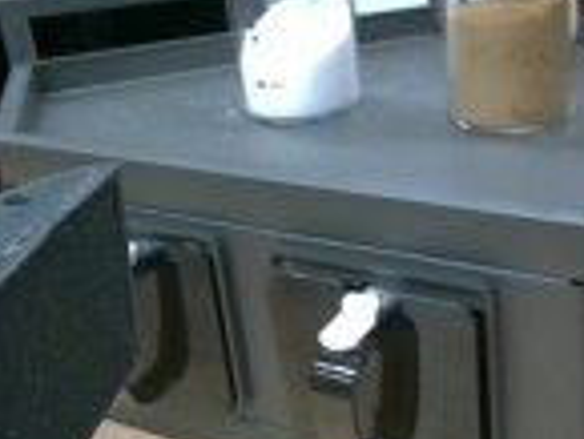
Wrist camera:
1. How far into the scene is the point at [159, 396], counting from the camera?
It's about 27.6 cm away.
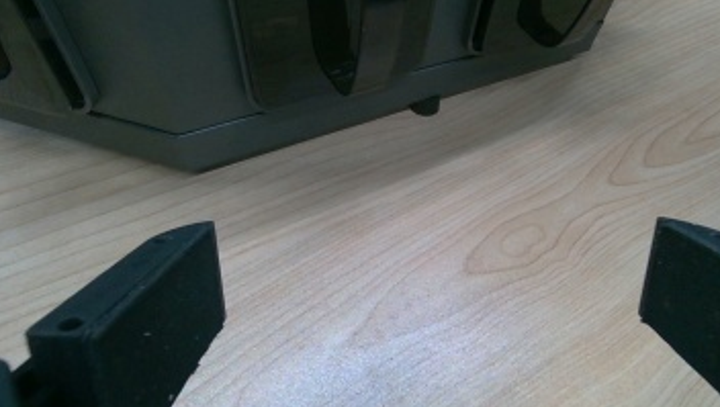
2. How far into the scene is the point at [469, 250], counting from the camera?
It's about 17.7 cm away.
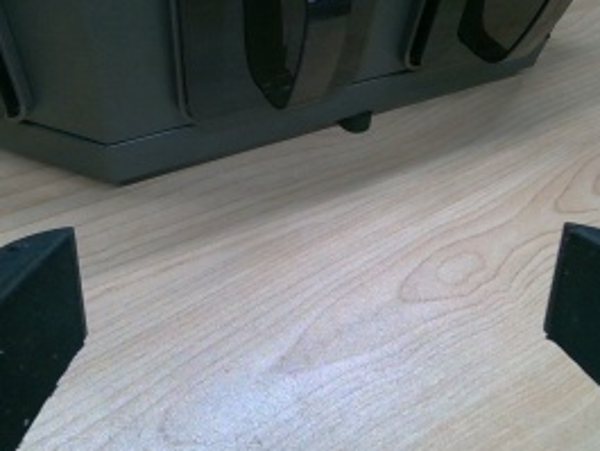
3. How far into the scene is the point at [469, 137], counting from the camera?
It's about 25.1 cm away.
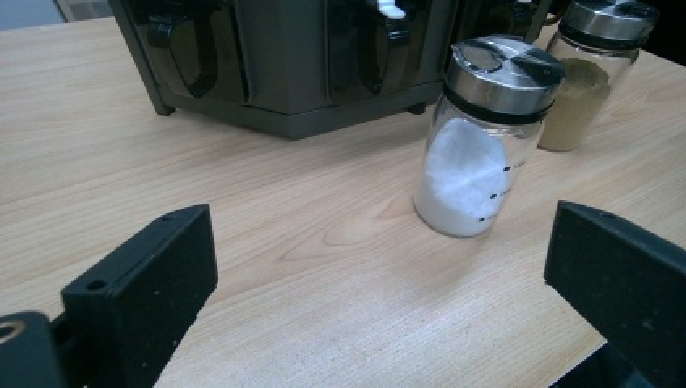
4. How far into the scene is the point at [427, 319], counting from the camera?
It's about 18.1 cm away.
